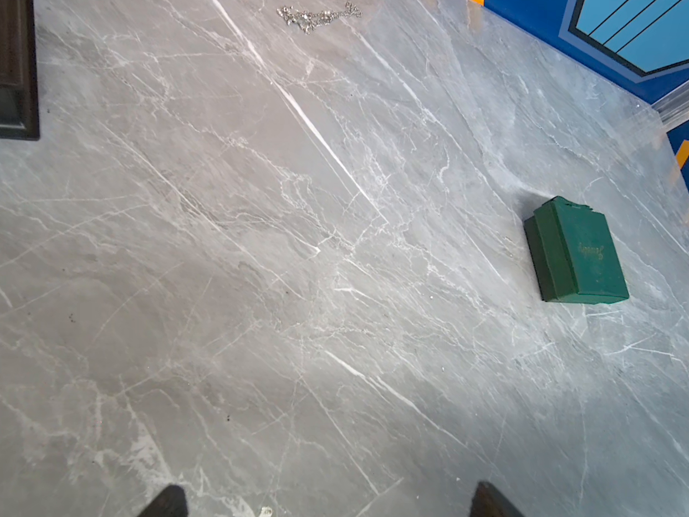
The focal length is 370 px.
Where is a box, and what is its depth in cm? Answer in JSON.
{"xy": [566, 230], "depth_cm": 34.3}
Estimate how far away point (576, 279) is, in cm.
32.7
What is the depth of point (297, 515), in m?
0.205
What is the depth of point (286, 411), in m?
0.219
